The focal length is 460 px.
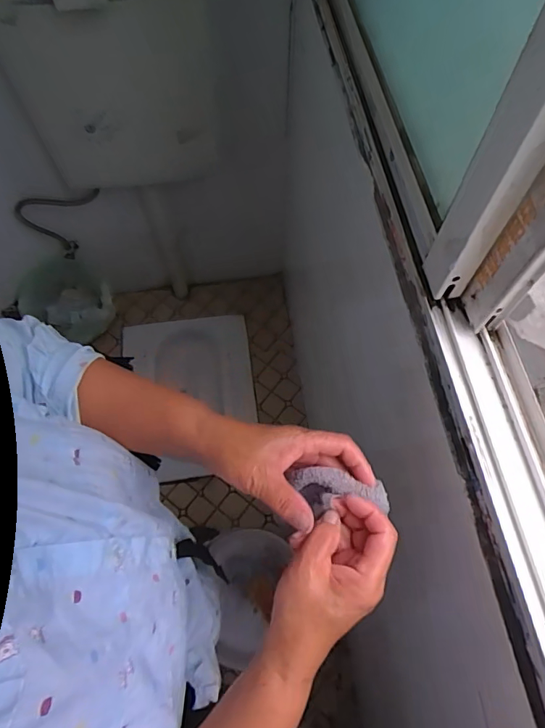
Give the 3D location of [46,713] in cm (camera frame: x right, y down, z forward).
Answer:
(-11.1, 17.0, 22.5)

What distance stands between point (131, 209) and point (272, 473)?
1.113 m

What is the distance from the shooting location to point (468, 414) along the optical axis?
16.27 inches

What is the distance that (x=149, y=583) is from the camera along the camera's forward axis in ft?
1.154

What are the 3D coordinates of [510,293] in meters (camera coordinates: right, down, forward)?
(0.204, -0.061, 0.390)

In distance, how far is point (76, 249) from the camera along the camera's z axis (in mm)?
1418

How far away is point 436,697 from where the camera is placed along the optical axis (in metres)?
1.066

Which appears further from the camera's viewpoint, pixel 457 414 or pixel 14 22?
pixel 14 22

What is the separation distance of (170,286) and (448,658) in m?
1.414

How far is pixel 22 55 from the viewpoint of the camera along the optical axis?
2.825 ft

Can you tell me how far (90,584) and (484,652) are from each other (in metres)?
1.151

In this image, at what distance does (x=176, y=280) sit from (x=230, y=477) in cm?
138.6

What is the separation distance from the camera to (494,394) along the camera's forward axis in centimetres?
42.8

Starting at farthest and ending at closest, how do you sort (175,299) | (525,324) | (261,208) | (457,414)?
(175,299)
(261,208)
(525,324)
(457,414)

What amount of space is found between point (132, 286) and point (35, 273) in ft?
1.110

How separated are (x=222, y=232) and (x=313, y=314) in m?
0.410

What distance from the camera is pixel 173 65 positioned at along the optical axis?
96.5 cm

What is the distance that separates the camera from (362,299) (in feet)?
5.073

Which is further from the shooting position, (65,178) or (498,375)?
(65,178)

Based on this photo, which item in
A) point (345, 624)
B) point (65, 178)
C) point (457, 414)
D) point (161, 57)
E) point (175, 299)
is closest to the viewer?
point (345, 624)

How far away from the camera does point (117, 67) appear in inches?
35.68

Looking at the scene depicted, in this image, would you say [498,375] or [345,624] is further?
[498,375]

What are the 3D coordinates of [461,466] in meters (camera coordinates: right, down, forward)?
(0.171, 0.093, 0.413)
